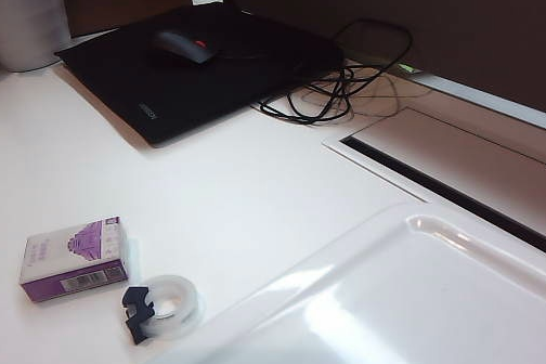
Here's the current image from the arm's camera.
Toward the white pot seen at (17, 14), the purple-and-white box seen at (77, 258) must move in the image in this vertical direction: up.
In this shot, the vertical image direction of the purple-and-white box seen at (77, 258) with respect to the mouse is down.
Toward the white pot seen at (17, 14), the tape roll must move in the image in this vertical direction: up.
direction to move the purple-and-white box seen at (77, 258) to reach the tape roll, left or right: right
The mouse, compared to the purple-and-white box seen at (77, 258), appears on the right side in the image.
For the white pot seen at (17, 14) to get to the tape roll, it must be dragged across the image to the right.
